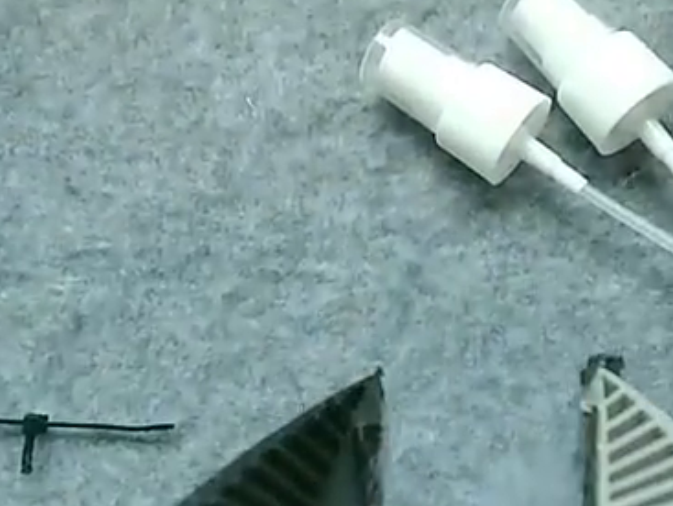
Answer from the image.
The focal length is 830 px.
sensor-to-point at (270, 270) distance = 205 mm
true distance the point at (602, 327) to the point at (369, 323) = 54 mm
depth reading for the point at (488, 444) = 185 mm
